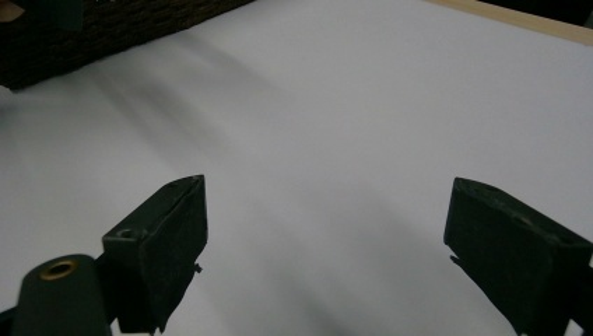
Q1. What's the depth to the point at (x=486, y=17) in cm? Digits only.
A1. 39

Q2. Which is further off, the point at (x=234, y=72) or the point at (x=423, y=240)?
A2. point at (x=234, y=72)

Q3. camera distance: the point at (x=102, y=114) less than the point at (x=231, y=317)? Yes or no?
A3. no

Q4. distance camera the point at (x=343, y=261)
Measure in cm. Digits only.
A4. 17

Q5. Depth to the point at (x=136, y=67), please. Measure in cm. Digits only.
A5. 32

